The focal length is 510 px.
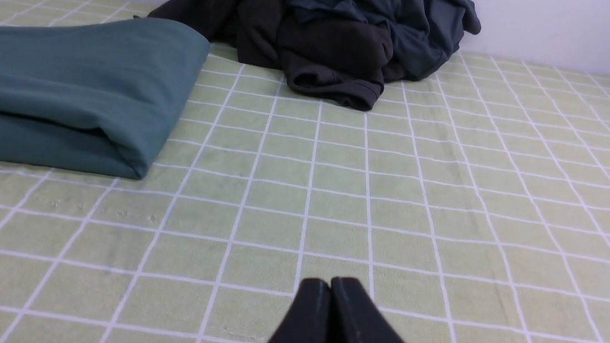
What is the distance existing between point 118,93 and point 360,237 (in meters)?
0.238

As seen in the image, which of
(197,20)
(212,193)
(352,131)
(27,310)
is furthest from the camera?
(197,20)

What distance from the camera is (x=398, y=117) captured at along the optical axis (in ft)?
1.799

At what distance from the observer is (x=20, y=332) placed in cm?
27.2

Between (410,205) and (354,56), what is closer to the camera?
(410,205)

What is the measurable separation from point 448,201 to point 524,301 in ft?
0.366

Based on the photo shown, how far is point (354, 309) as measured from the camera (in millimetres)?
96

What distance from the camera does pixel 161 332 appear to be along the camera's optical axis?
282 millimetres

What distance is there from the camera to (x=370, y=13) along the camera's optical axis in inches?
23.84

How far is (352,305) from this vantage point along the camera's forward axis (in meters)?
0.098

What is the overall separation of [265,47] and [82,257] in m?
0.362

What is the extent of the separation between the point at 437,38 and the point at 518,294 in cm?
38.9

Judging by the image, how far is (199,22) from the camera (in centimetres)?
66.1

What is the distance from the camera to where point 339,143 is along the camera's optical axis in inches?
19.22

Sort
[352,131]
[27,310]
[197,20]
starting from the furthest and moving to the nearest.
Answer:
[197,20] > [352,131] > [27,310]

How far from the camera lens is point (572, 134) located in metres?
0.558

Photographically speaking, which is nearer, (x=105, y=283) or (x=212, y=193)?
(x=105, y=283)

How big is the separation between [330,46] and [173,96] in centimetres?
20.3

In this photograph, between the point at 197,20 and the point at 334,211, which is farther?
the point at 197,20

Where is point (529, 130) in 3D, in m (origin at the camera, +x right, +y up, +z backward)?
(0.247, 0.045, -0.555)

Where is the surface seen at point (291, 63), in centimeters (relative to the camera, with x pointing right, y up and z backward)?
(-1.6, 12.4, -58.9)

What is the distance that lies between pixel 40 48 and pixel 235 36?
23.3cm

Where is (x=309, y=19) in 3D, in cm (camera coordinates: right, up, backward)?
(0.5, 17.7, -59.2)
